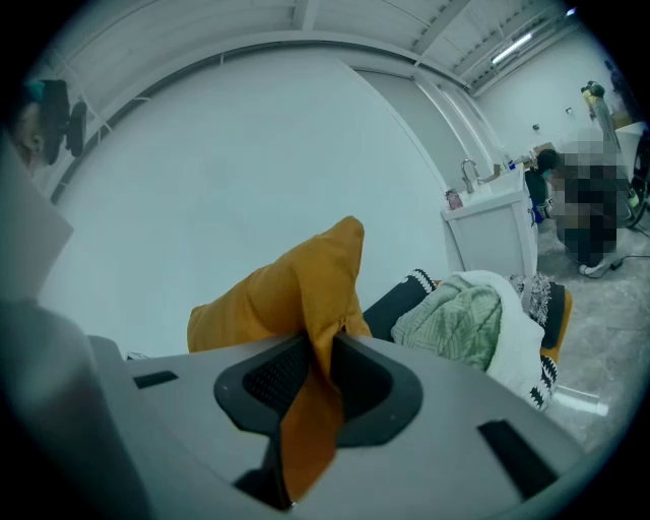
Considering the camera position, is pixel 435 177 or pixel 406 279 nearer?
pixel 406 279

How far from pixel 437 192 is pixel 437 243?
362 millimetres

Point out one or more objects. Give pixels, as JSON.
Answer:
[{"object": "pillow", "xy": [295, 289]}]

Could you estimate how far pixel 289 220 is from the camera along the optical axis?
2.048ft

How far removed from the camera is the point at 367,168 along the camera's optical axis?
735mm

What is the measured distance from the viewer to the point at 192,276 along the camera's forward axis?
514 millimetres

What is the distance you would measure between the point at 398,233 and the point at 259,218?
2.214ft

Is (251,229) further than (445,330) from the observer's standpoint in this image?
Yes

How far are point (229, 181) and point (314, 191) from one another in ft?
1.265

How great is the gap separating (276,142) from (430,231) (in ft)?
3.200

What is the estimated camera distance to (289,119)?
0.652 metres

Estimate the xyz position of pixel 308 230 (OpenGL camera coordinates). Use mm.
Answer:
(-73, 118, -641)

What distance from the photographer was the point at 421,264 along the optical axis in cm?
78.4

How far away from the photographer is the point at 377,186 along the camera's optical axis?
74.1 centimetres

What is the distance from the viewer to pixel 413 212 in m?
0.792

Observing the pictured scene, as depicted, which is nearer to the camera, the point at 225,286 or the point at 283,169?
the point at 225,286

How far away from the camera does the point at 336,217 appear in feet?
2.206

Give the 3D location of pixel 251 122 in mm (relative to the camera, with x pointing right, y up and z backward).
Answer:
(-389, 712, -602)
